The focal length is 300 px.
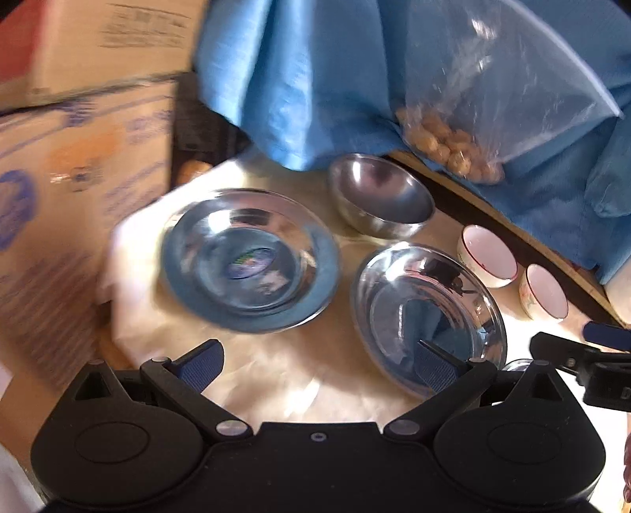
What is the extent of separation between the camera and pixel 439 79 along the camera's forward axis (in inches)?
8.93

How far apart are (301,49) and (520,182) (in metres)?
0.35

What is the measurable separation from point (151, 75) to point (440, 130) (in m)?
0.32

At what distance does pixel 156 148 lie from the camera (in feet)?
0.68

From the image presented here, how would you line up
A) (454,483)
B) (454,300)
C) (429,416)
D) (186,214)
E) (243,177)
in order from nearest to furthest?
(454,483)
(429,416)
(186,214)
(454,300)
(243,177)

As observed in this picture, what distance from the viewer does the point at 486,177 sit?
32.4cm

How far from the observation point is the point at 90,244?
161 millimetres

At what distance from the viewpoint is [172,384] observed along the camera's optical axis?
0.247 feet

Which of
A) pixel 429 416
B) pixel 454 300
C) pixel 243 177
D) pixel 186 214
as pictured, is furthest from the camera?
pixel 243 177

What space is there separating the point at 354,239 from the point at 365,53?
0.22 m

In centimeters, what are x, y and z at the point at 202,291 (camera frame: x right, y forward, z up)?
(-9.5, 23.0, -1.7)

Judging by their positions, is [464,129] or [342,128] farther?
[342,128]

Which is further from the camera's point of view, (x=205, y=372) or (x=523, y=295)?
(x=523, y=295)

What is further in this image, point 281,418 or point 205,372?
point 281,418

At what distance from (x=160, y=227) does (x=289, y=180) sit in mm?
177

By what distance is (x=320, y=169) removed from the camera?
1.115 feet

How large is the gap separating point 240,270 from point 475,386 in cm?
22.1

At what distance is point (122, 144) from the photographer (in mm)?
163

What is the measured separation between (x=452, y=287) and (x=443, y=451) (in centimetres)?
26.0

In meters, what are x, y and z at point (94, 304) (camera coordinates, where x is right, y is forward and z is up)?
(-0.174, 0.179, -0.026)

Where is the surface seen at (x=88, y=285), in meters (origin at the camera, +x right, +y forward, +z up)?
(-0.170, 0.169, -0.010)

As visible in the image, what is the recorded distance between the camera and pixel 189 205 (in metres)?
0.25

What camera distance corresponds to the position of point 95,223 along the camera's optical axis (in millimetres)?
162
